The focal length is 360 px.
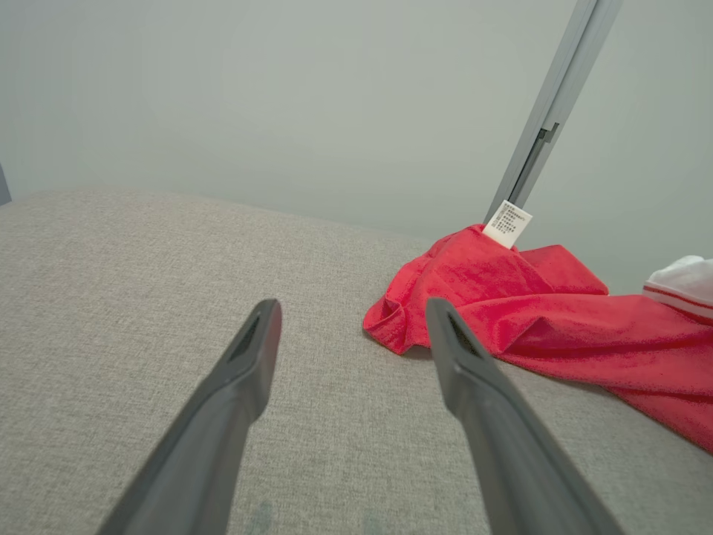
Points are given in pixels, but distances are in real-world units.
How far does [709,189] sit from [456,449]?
85.5 cm

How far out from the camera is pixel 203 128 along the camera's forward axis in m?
0.64

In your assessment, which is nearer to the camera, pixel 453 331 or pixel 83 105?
pixel 453 331

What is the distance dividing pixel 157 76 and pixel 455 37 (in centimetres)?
48.3

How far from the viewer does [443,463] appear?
17.9 cm

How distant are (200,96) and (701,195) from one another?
960mm

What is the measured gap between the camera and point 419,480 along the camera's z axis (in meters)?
0.17

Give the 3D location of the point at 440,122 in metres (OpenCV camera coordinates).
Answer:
(0.144, -0.250, 0.631)

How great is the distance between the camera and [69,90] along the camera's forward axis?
0.61 meters

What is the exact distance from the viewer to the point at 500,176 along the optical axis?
26.66 inches

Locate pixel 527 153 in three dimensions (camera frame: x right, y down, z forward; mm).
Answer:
(312, -208, 662)

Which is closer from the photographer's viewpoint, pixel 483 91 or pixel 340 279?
pixel 340 279

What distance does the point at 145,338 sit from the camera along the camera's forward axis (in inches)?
8.47

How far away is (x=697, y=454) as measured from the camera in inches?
8.37

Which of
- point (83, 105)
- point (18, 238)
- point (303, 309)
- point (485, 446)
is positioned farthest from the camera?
point (83, 105)

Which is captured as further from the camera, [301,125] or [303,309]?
[301,125]

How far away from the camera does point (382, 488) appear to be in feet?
0.54

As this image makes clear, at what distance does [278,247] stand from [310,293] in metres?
0.08

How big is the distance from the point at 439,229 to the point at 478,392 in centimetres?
67.9

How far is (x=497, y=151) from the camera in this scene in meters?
0.66

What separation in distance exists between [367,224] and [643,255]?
603 mm

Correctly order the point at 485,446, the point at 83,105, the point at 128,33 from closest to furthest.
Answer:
the point at 485,446
the point at 128,33
the point at 83,105

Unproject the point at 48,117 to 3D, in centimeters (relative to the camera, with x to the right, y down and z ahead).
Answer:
(-54.0, -26.5, 63.4)
